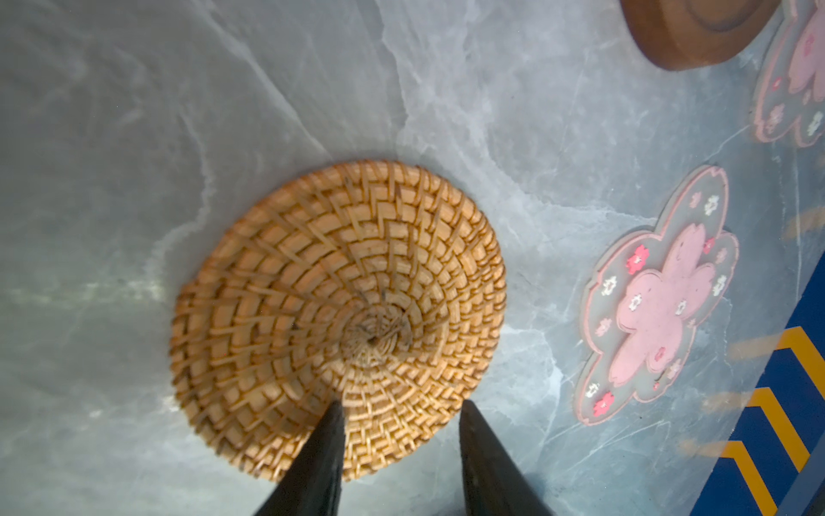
breadth of the rattan coaster seen at (345, 296) = 0.104 m
farther of the pink-flower coaster seen at (663, 274) and the wooden disc seen at (685, 33) = The pink-flower coaster
